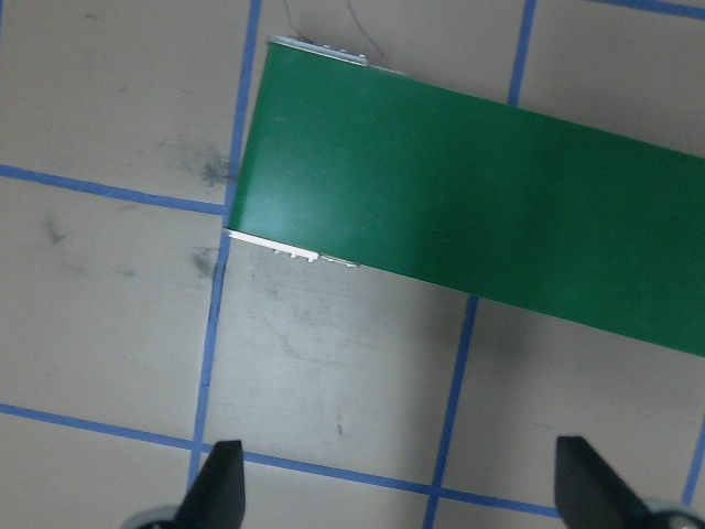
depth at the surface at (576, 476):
132mm.
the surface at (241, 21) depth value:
462mm.
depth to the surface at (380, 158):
401mm.
